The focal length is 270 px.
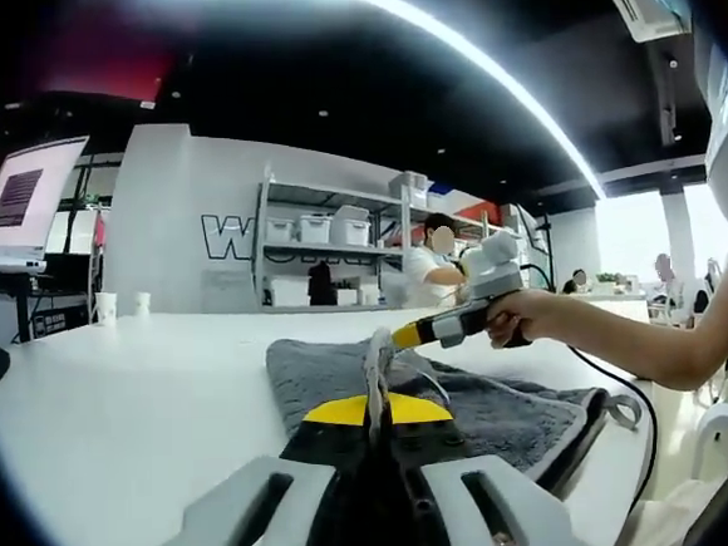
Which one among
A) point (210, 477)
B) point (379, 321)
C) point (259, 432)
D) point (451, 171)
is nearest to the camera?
point (210, 477)

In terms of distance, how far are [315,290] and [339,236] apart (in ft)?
1.951

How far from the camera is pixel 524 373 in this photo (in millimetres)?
272

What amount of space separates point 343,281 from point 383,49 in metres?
2.491

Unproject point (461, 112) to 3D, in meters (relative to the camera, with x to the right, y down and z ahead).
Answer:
(1.040, -1.760, 2.375)

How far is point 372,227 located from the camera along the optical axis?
10.856 ft

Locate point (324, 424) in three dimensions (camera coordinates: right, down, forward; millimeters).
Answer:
(-14, 52, 80)

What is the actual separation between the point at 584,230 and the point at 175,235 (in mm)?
6639

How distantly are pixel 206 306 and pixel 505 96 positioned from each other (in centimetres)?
339.2

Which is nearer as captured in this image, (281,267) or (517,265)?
(517,265)

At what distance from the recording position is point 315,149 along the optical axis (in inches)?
120.41

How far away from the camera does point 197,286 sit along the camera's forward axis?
233.0cm

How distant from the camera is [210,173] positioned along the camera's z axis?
2430 mm

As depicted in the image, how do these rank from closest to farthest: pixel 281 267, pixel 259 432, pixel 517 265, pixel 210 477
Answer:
pixel 210 477, pixel 259 432, pixel 517 265, pixel 281 267

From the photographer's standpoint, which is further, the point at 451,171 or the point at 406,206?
the point at 451,171

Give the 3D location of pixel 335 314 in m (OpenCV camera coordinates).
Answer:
(-0.123, 0.179, 1.142)

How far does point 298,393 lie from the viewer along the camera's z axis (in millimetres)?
204

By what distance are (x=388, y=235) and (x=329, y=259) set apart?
2.714 feet

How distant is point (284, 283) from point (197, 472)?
2.378 m

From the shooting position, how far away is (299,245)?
2.284m

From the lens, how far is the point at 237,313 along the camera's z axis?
1.886m

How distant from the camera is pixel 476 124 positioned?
254.5 centimetres

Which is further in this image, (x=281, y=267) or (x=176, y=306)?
(x=281, y=267)
